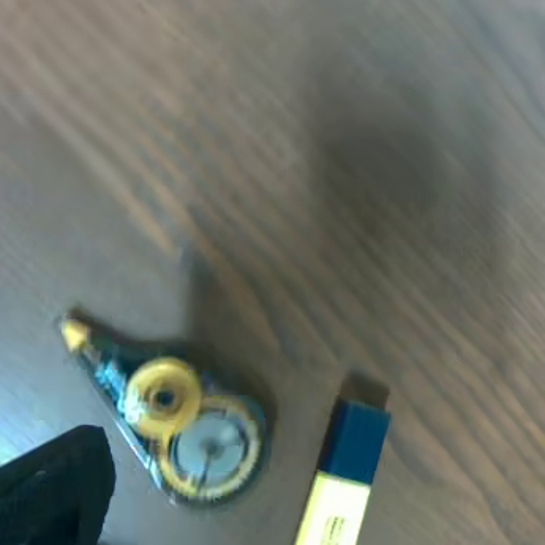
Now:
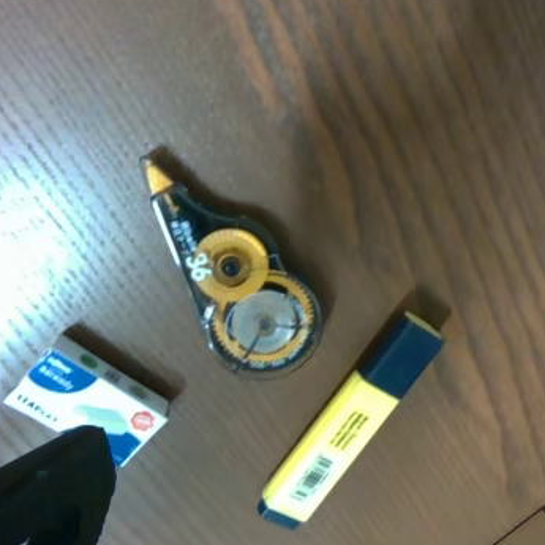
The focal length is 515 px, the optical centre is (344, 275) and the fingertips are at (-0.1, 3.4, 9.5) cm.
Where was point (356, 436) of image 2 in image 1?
out of view
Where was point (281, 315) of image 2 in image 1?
[226, 434]
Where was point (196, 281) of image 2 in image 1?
[130, 425]
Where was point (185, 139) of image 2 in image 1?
[95, 296]
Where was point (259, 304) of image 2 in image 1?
[201, 429]
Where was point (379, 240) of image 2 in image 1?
[299, 340]
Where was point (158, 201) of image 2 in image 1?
[78, 357]
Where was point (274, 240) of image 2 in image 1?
[200, 364]
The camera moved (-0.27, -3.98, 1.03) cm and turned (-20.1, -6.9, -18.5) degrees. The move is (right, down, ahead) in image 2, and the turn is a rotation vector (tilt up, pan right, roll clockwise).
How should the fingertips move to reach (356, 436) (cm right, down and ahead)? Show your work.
In image 1: out of view, so can't triangulate
Estimated depth ≈ 22.7 cm
Right of the camera = (x − centre x) × depth / focal length = (356 − 344) × 22.7 / 515 = 0.5 cm
Down from the camera = (y − centre y) × depth / focal length = (436 − 275) × 22.7 / 515 = 7.1 cm
Offset = (right, down, depth) − fingertips = (0.5, 7.1, 22.7) − (-0.1, 3.4, 9.5) = (0.6, 3.7, 13.2) cm
Would closing now pinch that exact spot? no
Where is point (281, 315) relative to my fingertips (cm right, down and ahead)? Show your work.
In image 1: (226, 434)
Lens distortion: small
With the camera's turn undone = (226, 434) rotated by (20.1, 6.9, 18.5) degrees = (279, 217)
Disparity in y = 217 − 315 = -98 px
Pixels from centre = 217 − 275 = -58 px
Depth = (focal length × move down − pixels from centre × move ahead) / disparity = (515 × (-3.98) − (-58) × 1.03) / (-98) = (-2049.7 − (-59.74)) / (-98) = -1989.96 / (-98) = 20.3 cm
Right of the camera = (x − centre x) × depth / focal length = (281 − 344) × 20.3 / 515 = -2.5 cm
Down from the camera = (y − centre y) × depth / focal length = (315 − 275) × 20.3 / 515 = 1.6 cm
Offset = (right, down, depth) − fingertips = (-2.5, 1.6, 20.3) − (-0.1, 3.4, 9.5) = (-2.4, -1.8, 10.8) cm
Would closing now pinch that exact spot? no
